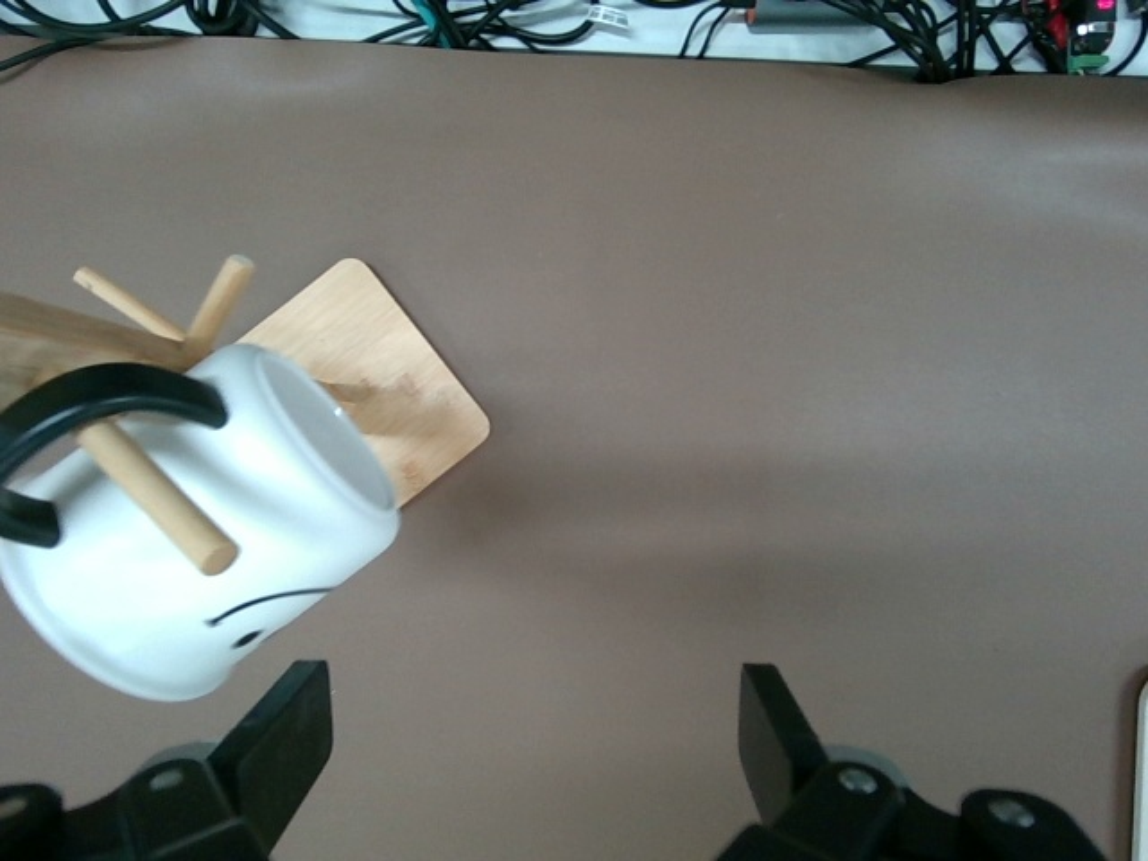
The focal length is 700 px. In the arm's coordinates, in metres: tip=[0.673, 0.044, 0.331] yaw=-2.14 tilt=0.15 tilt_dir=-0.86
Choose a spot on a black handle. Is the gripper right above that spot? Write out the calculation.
Black handle: at (94, 393)
Spot straight below the gripper: (547, 550)
Offset right in the picture: about -0.109 m
Offset up in the picture: about 0.076 m
Picture right, in the arm's axes = (cos(yaw), sin(yaw)) = (cos(-2.14), sin(-2.14)) = (-0.539, -0.842)
Picture up, in the arm's axes = (-sin(yaw), cos(yaw)) = (0.842, -0.539)
Move = offset right * picture right + offset up * picture up = -0.109 * (-0.539, -0.842) + 0.076 * (0.842, -0.539) = (0.123, 0.051) m
New position = tip + move = (0.673, 0.044) + (0.123, 0.051) = (0.796, 0.095) m
Distance to move = sqrt(0.123^2 + 0.051^2) = 0.133 m
Lined up (within 0.02 m)? 0.133 >= 0.02, so no
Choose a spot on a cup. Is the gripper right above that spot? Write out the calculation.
Cup: at (289, 476)
Spot straight below the gripper: (547, 550)
Offset right in the picture: about -0.071 m
Offset up in the picture: about 0.054 m
Picture right, in the arm's axes = (cos(yaw), sin(yaw)) = (cos(-2.14), sin(-2.14)) = (-0.539, -0.842)
Picture up, in the arm's axes = (-sin(yaw), cos(yaw)) = (0.842, -0.539)
Move = offset right * picture right + offset up * picture up = -0.071 * (-0.539, -0.842) + 0.054 * (0.842, -0.539) = (0.084, 0.031) m
New position = tip + move = (0.673, 0.044) + (0.084, 0.031) = (0.757, 0.075) m
Distance to move = sqrt(0.084^2 + 0.031^2) = 0.090 m
Lined up (within 0.02 m)? 0.090 >= 0.02, so no
